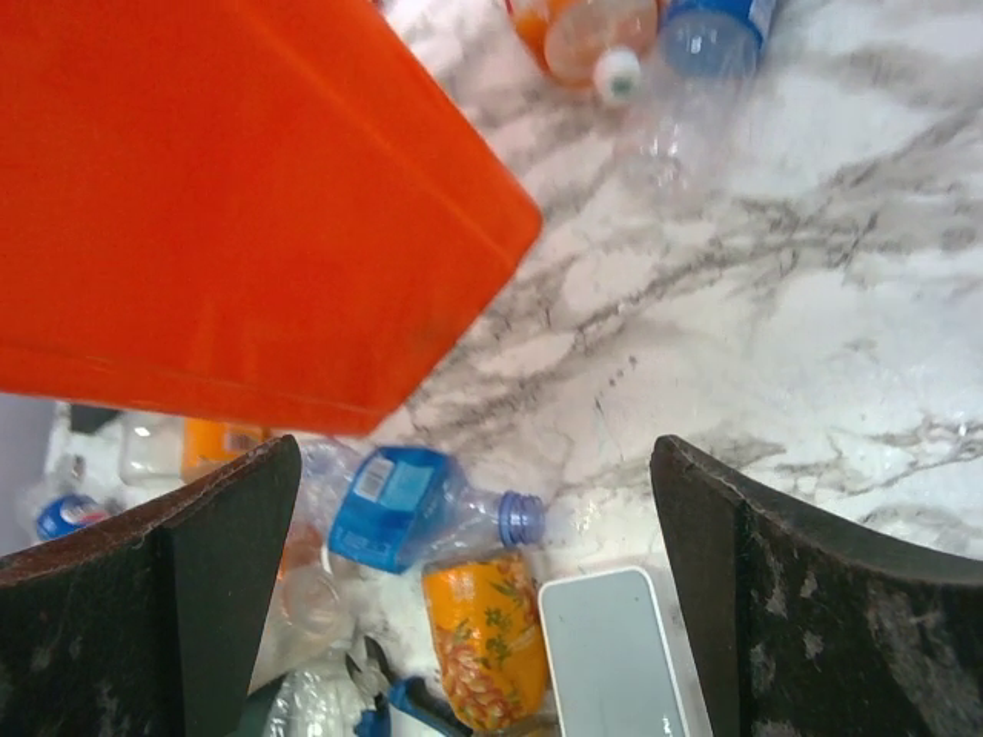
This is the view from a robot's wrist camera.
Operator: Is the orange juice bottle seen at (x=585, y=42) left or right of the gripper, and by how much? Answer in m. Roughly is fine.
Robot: right: 0.07m
